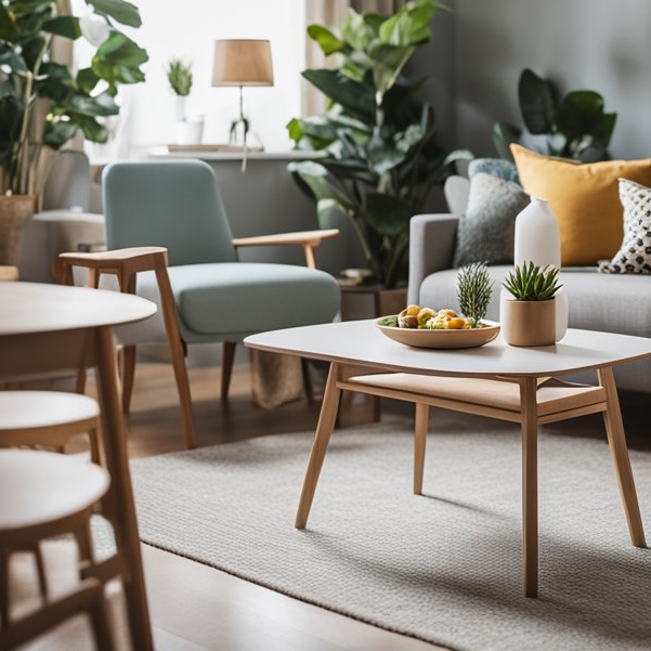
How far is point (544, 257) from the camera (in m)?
3.373
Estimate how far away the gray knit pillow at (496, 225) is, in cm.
480.9
